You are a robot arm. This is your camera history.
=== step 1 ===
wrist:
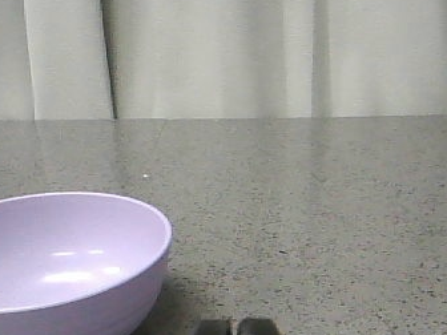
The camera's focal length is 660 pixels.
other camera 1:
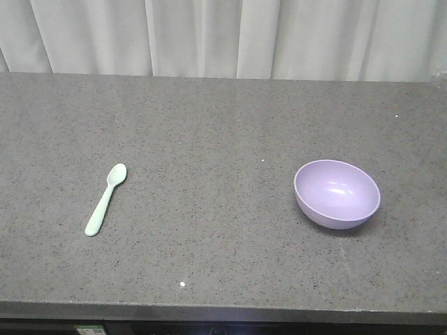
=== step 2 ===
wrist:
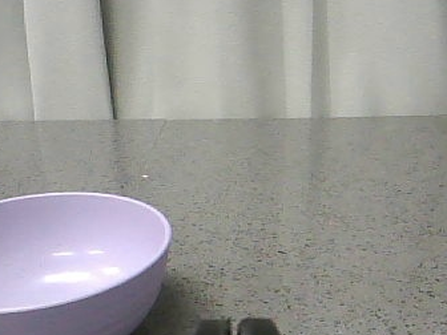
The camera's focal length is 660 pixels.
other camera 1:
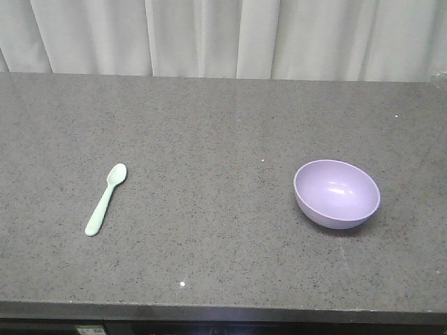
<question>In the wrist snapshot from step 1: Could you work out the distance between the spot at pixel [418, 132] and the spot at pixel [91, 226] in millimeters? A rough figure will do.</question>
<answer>439</answer>
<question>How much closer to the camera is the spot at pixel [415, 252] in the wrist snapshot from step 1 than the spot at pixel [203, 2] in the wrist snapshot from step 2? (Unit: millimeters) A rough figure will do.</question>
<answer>326</answer>
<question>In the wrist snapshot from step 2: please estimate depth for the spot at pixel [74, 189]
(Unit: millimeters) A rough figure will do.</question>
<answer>569</answer>
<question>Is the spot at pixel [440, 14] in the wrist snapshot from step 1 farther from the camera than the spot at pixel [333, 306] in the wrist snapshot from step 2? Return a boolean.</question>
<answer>true</answer>
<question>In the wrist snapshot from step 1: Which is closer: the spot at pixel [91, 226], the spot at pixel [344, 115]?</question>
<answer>spot at pixel [91, 226]</answer>
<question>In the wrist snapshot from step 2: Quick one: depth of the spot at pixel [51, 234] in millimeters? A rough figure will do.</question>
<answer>382</answer>
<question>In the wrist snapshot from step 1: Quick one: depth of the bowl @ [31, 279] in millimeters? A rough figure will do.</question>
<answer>371</answer>
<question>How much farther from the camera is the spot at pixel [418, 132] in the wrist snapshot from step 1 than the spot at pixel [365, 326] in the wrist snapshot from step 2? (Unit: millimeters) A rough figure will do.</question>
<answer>356</answer>
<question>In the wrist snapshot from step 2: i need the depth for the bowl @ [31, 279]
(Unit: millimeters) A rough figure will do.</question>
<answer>372</answer>
